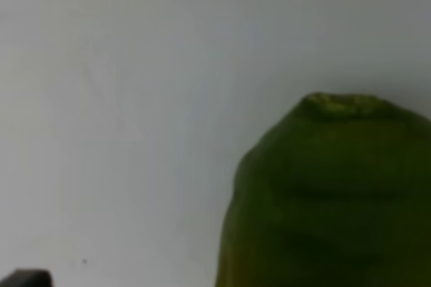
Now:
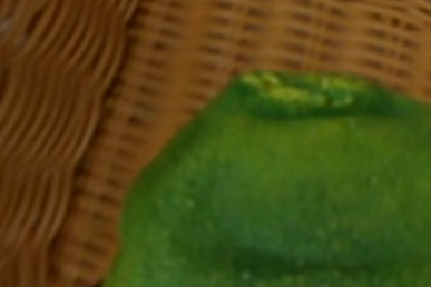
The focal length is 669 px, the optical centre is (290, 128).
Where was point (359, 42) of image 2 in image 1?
out of view
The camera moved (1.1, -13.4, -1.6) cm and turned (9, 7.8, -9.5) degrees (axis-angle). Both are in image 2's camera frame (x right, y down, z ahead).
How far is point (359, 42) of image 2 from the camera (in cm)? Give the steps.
Match in image 1: out of view, so can't triangulate
Depth by eye ≈ 22.8 cm
